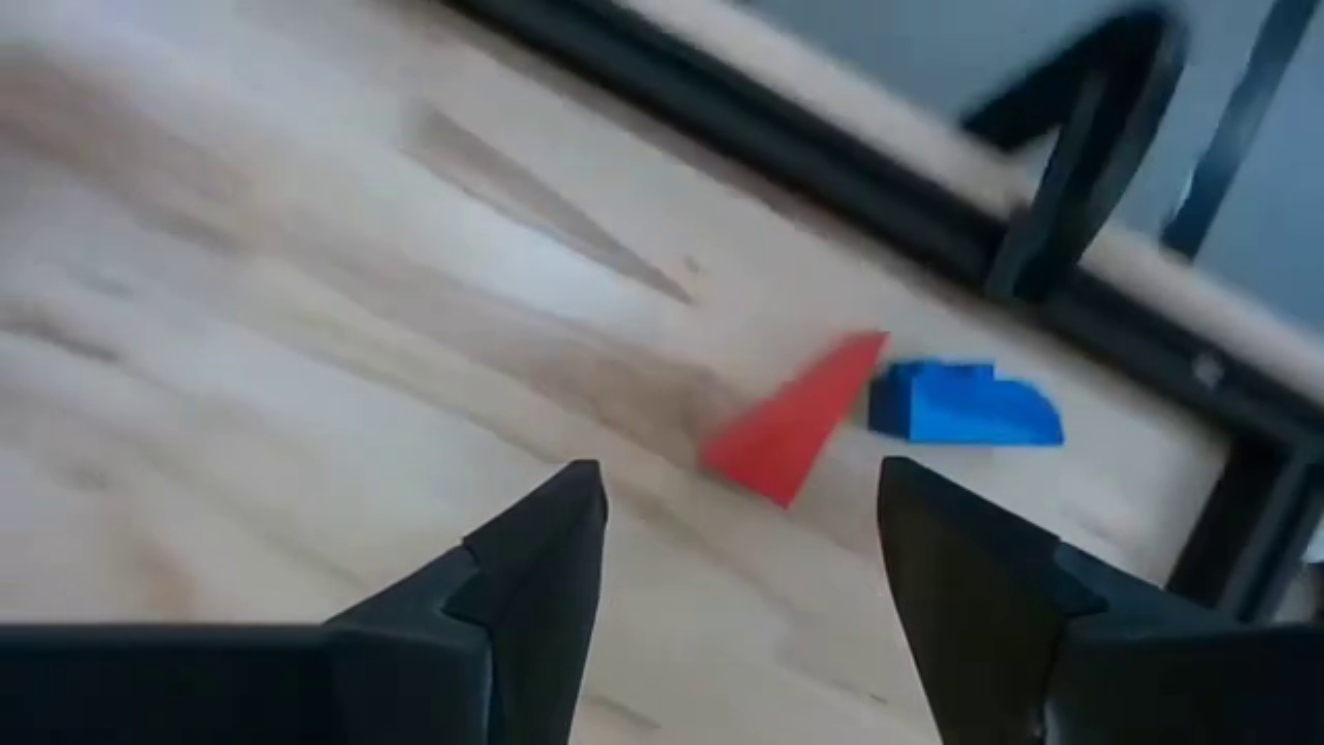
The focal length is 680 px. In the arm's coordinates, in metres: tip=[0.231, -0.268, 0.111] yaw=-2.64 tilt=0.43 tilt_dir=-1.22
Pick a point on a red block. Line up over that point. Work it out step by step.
Red block: pixel (797, 425)
Where the gripper would land: (680, 458)
Error right in the image ≈ 0.039 m
Error up in the image ≈ 0.011 m
Image right, in the arm's axes = (cos(yaw), sin(yaw)) = (cos(-2.64), sin(-2.64)) = (-0.877, -0.481)
Image up, in the arm's axes = (-sin(yaw), cos(yaw)) = (0.481, -0.877)
Move = error right · image right + error up · image up = 0.039 · (-0.877, -0.481) + 0.011 · (0.481, -0.877) = (-0.029, -0.028) m
New position = tip + move = (0.231, -0.268) + (-0.029, -0.028) = (0.202, -0.296) m
Length of the move = √((-0.029)² + (-0.028)²) = 0.040 m
Lined up already (within 0.02 m)? 0.040 ≥ 0.02, so no
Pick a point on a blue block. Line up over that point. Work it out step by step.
Blue block: pixel (963, 404)
Where the gripper would land: (680, 458)
Error right in the image ≈ 0.082 m
Error up in the image ≈ 0.018 m
Image right, in the arm's axes = (cos(yaw), sin(yaw)) = (cos(-2.64), sin(-2.64)) = (-0.877, -0.481)
Image up, in the arm's axes = (-sin(yaw), cos(yaw)) = (0.481, -0.877)
Move = error right · image right + error up · image up = 0.082 · (-0.877, -0.481) + 0.018 · (0.481, -0.877) = (-0.063, -0.055) m
New position = tip + move = (0.231, -0.268) + (-0.063, -0.055) = (0.168, -0.323) m
Length of the move = √((-0.063)² + (-0.055)²) = 0.084 m
Lined up already (within 0.02 m)? 0.084 ≥ 0.02, so no
